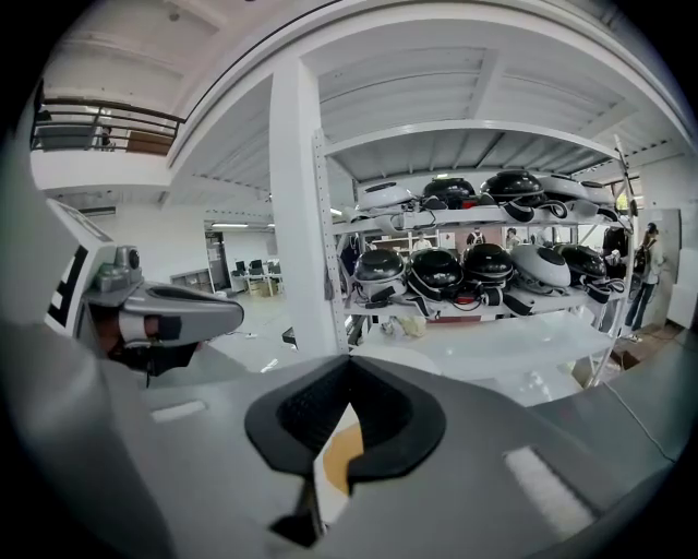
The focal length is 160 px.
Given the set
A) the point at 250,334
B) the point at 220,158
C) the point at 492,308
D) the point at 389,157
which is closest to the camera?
the point at 492,308

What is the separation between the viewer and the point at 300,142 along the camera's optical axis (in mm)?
644

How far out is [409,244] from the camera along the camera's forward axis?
475.3cm

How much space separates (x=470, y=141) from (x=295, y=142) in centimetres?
89.7

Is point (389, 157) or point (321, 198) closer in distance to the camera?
point (321, 198)

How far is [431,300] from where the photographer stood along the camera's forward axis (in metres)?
0.725

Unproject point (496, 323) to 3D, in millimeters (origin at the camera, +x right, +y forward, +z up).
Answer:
(1145, 1026, -380)

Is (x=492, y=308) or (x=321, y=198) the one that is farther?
(x=321, y=198)

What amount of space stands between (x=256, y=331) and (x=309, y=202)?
9.607ft

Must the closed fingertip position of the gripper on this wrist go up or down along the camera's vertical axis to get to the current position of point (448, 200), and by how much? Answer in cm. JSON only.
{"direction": "up", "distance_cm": 37.1}

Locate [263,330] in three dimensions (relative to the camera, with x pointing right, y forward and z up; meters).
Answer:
(-1.656, 2.800, -1.028)

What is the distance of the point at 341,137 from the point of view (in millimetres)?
1797

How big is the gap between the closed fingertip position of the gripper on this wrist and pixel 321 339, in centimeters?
78.8

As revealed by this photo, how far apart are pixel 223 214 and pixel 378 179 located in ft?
14.985

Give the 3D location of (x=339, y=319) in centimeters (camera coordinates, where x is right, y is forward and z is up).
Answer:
(-6.4, 87.2, -23.7)

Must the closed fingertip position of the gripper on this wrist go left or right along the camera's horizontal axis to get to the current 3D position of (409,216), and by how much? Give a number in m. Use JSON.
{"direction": "right", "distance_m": 0.242}

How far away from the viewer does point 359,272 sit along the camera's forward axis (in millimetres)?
876

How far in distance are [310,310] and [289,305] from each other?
0.436ft

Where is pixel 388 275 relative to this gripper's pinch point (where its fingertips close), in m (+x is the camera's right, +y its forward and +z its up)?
(0.189, 0.688, 0.052)

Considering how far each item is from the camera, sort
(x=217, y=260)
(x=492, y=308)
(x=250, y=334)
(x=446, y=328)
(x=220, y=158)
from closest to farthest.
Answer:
1. (x=492, y=308)
2. (x=446, y=328)
3. (x=220, y=158)
4. (x=250, y=334)
5. (x=217, y=260)

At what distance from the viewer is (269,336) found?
257.2 centimetres

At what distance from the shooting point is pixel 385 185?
0.760 m

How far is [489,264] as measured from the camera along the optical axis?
0.683 metres

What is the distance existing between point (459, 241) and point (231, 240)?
689.2cm

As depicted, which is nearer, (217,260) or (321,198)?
(321,198)

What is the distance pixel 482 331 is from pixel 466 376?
1.608 ft

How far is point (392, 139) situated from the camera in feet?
2.096
